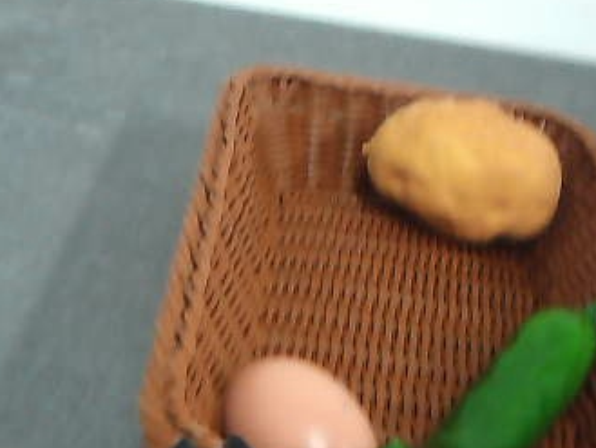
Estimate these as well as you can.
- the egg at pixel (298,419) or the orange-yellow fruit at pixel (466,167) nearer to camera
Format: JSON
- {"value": "egg"}
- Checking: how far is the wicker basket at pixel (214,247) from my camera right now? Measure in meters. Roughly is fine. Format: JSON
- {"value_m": 0.31}
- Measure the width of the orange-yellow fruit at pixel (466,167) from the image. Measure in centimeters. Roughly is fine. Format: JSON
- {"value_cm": 9}
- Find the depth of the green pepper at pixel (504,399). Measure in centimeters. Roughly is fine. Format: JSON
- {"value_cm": 29}
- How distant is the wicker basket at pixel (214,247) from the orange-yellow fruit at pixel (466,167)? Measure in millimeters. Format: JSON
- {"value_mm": 147}
